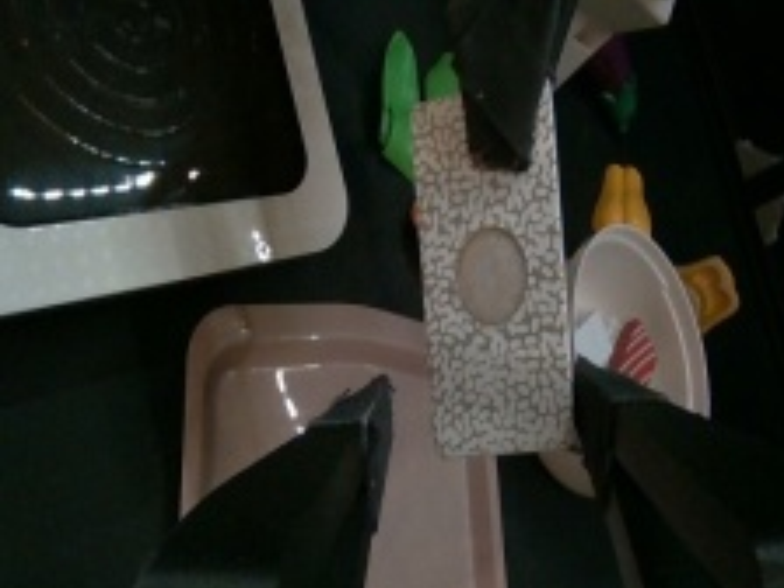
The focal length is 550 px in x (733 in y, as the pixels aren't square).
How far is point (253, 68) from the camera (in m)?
0.236
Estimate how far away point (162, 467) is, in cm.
21.6
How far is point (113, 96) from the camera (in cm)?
19.8
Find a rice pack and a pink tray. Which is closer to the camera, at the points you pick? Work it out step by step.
Rice pack: at (491, 278), depth: about 13.2 cm
Pink tray: at (425, 586), depth: about 26.7 cm
Compare the depths: 13.2 < 26.7
Closer to the camera: rice pack
